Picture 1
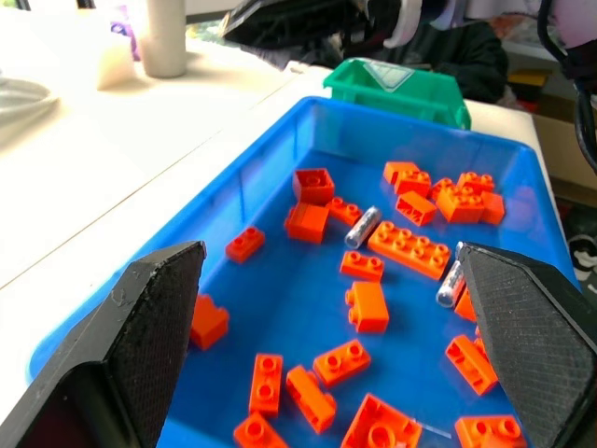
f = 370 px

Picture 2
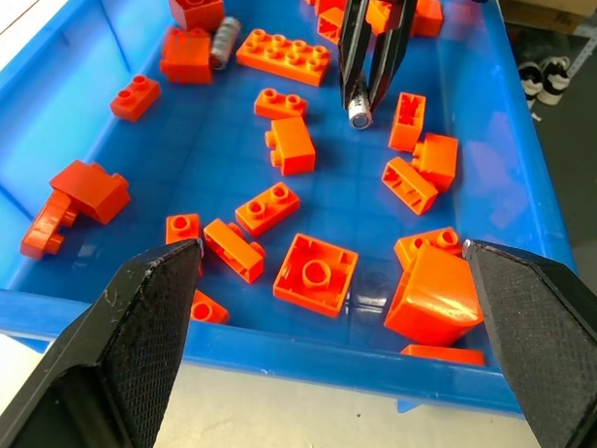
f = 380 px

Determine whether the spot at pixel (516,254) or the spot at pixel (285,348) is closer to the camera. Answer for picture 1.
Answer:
The spot at pixel (516,254) is nearer.
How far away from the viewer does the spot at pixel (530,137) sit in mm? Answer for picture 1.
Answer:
529 mm.
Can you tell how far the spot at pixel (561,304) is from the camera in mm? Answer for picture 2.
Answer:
Approximately 65 mm.
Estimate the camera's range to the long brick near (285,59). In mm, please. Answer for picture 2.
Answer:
About 255 mm.
